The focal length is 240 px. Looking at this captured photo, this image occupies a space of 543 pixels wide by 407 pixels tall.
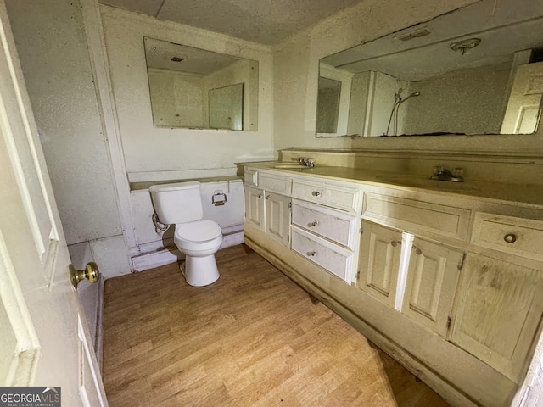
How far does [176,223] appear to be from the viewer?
2.01 metres

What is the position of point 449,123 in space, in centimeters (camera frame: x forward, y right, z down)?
(138, 100, -45)

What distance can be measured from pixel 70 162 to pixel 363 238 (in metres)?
2.00

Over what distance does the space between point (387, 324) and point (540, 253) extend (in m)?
0.83

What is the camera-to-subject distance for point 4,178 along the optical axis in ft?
1.03

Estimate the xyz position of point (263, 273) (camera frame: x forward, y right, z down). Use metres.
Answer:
(2.11, -0.07, 0.60)

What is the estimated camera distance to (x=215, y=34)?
2211mm

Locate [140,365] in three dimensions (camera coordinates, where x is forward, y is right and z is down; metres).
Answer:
(1.26, -0.68, 0.84)

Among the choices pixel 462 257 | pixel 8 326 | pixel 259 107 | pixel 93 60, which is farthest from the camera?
pixel 259 107

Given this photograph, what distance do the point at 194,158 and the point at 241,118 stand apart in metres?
0.65

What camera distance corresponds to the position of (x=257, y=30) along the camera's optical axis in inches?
84.2

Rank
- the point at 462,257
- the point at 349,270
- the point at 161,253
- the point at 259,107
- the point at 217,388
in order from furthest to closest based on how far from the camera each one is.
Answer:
1. the point at 259,107
2. the point at 161,253
3. the point at 349,270
4. the point at 217,388
5. the point at 462,257

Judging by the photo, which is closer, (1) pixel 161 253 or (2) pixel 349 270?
(2) pixel 349 270

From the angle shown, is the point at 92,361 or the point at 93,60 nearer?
the point at 92,361

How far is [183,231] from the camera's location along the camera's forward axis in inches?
75.9

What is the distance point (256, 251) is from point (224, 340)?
1.11 metres

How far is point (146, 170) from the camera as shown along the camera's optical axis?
214 cm

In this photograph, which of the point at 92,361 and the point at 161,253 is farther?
the point at 161,253

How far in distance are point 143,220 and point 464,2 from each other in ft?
8.33

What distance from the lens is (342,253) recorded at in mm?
1417

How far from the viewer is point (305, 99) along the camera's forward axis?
88.4 inches

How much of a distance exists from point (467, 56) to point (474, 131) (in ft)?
1.32

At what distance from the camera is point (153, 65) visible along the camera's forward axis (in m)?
2.05
